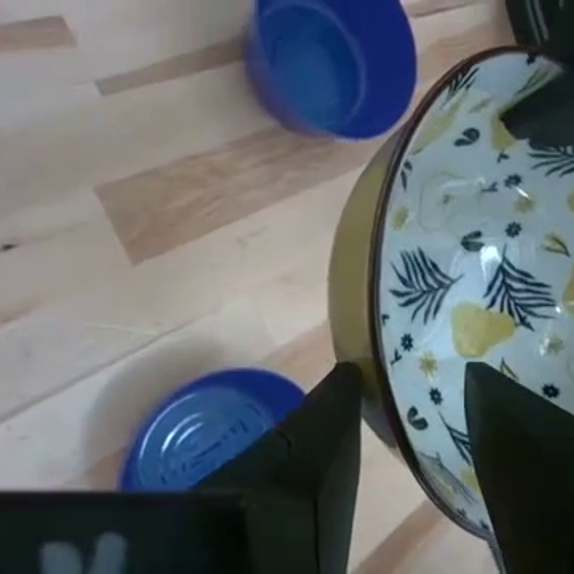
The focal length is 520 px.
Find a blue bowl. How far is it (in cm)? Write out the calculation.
Position in the image: (332, 47)
Endpoints: (247, 69), (415, 69)
Apparent span = 415 − 247 = 168 px
Real span ≈ 11.2 cm
Depth = focal length × real span / apparent span = 520 × 11.2 / 168 = 34.7 cm
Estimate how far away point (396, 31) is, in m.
0.346
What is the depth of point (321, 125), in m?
0.349
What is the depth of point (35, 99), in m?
0.255
